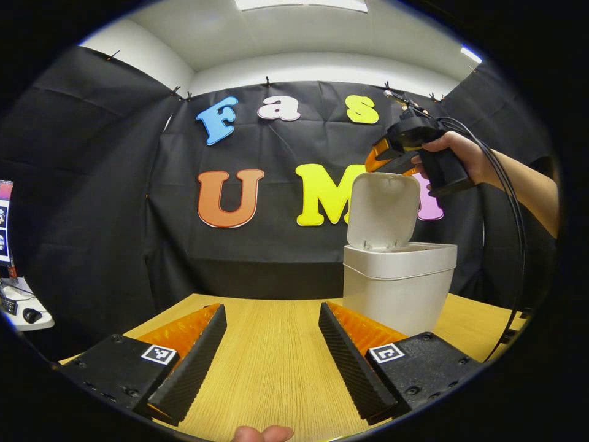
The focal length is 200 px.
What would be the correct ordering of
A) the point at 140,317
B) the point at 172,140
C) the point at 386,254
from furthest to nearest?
the point at 172,140 > the point at 140,317 > the point at 386,254

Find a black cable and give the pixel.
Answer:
[521,245]

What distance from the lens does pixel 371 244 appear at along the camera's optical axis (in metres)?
0.44

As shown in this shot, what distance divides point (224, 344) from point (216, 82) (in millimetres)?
1462

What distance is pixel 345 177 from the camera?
2.702ft

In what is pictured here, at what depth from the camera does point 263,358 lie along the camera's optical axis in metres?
0.32

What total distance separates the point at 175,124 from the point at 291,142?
0.65m

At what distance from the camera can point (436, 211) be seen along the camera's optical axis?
74.9 cm

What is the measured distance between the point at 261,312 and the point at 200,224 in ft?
1.55

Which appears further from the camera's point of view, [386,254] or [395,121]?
[395,121]

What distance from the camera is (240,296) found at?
0.73m

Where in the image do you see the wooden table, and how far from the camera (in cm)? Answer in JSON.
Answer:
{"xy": [272, 368], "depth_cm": 28.3}

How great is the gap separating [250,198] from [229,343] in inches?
24.49

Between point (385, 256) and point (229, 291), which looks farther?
point (229, 291)

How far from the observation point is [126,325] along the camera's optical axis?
0.46m

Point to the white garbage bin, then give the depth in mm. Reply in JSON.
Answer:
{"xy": [399, 288], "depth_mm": 245}

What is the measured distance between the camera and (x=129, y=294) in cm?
52.9

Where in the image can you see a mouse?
(32, 317)

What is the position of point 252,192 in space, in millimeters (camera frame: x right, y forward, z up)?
(-176, 806, 138)

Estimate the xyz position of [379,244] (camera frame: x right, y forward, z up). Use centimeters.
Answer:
(20.8, 44.2, -6.4)

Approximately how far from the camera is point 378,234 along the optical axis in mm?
437
